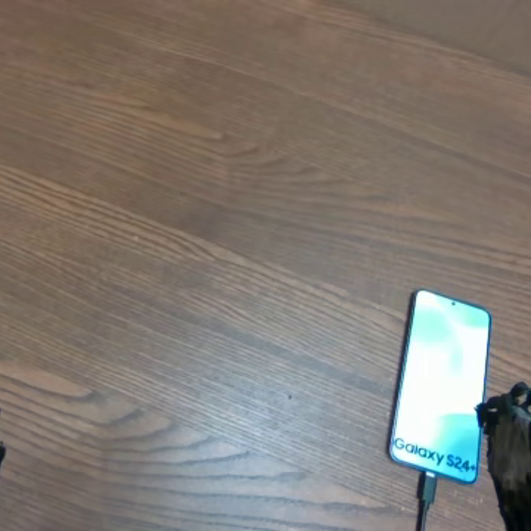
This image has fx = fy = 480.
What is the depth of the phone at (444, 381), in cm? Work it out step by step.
Actual size ≈ 15.5 cm
Edge pixels: (431, 471), (457, 301)
Size in pixels = √((457 - 431)² + (471 - 301)²) = 172 px
Distance = focal length · actual size / size in pixels = 480 · 15.5 / 172 = 43.3 cm
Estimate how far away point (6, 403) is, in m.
0.374
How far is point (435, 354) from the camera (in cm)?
42.8
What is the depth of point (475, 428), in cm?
40.7
